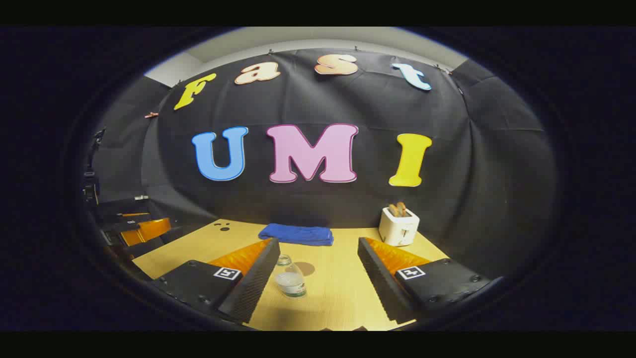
Q1. Length of the straight line joining the spot at <345, 246> and the spot at <250, 251>?
Options: 622 mm | 72 mm | 302 mm | 147 mm
A1. 622 mm

Q2. How far into the scene is the spot at <284, 244>, counting from the camera?
Options: 700 mm | 216 mm | 389 mm | 120 mm
A2. 700 mm

Q3. Say which is more distant from the camera: the spot at <311, 278> or the spot at <205, 153>.
Options: the spot at <311, 278> | the spot at <205, 153>
A3. the spot at <205, 153>

Q4. Which one's nearer, the spot at <250, 251> or the spot at <424, 195>?
Options: the spot at <250, 251> | the spot at <424, 195>
A4. the spot at <250, 251>

